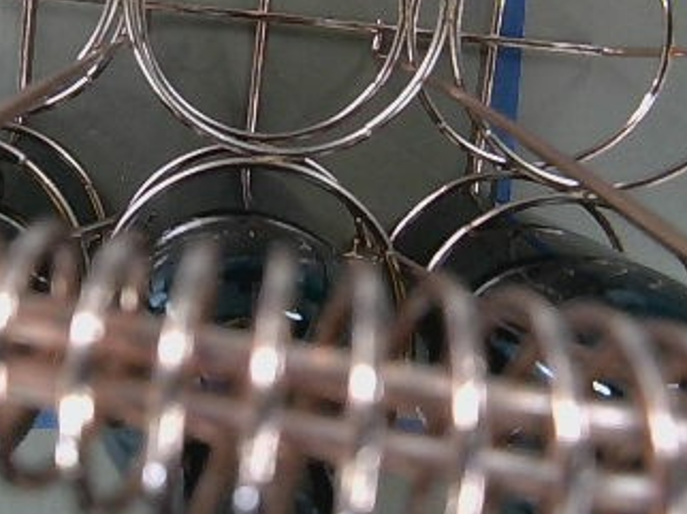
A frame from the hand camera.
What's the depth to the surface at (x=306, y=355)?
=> It's about 7.4 cm away.
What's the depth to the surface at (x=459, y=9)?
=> It's about 37.6 cm away.
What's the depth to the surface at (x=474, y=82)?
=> It's about 38.6 cm away.
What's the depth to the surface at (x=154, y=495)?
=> It's about 8.8 cm away.
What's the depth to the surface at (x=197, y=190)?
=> It's about 37.3 cm away.
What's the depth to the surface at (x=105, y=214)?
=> It's about 37.2 cm away.
